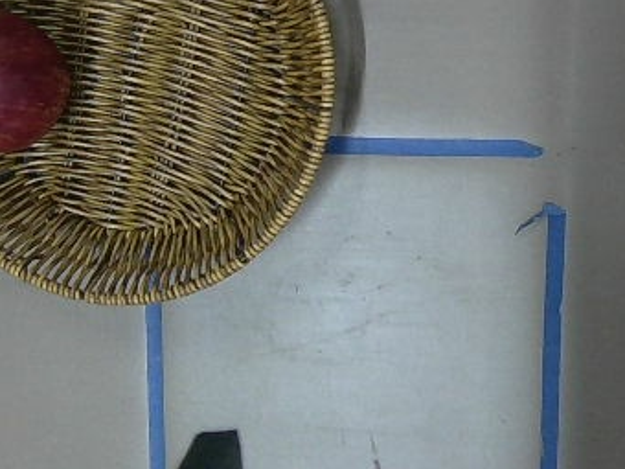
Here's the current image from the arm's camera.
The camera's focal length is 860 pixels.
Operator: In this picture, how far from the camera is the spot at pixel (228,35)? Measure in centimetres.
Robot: Around 48.6 centimetres.
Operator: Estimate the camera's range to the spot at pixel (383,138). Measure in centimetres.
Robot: 48.3 centimetres, roughly.
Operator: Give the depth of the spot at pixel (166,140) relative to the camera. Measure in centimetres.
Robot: Somewhere near 50.5 centimetres.
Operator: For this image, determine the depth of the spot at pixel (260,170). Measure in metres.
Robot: Roughly 0.491 metres.
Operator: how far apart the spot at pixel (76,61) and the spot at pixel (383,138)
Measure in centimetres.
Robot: It comes to 18.1 centimetres.
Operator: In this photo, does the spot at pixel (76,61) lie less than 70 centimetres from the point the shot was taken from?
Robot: yep
